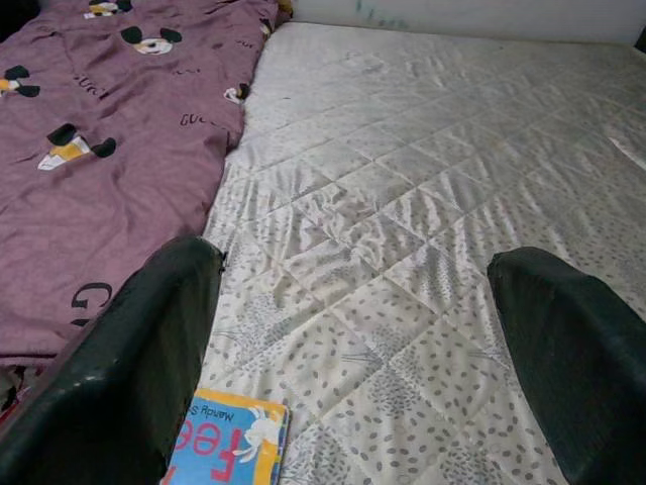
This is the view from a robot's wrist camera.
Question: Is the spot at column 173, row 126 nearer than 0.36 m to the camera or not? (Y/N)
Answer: N

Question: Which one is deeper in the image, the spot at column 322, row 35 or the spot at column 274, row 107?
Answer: I think the spot at column 322, row 35.

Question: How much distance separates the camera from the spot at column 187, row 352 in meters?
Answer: 0.078 m or so.

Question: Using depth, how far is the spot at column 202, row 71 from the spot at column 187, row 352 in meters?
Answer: Just about 0.938 m.

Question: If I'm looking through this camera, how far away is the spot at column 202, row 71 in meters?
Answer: It's about 0.897 m away.

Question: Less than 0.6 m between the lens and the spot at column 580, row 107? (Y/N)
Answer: N

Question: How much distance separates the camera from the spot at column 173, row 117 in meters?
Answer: Approximately 0.752 m.

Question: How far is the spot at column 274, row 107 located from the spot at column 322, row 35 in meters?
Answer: Straight line: 0.455 m.

